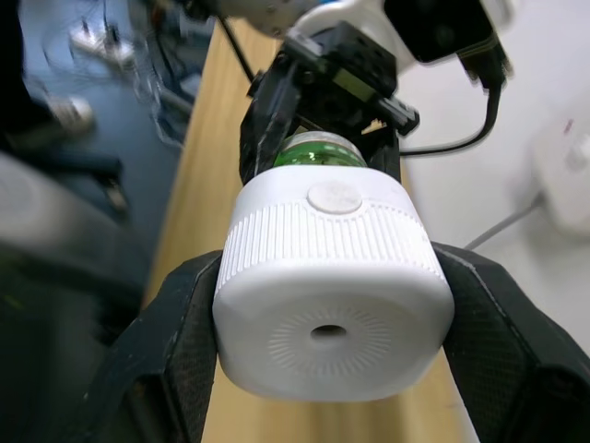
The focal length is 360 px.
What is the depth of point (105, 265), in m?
0.42
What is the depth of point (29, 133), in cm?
99.7
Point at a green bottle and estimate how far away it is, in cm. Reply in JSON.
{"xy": [314, 147], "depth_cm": 13.0}
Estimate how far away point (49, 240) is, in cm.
36.4
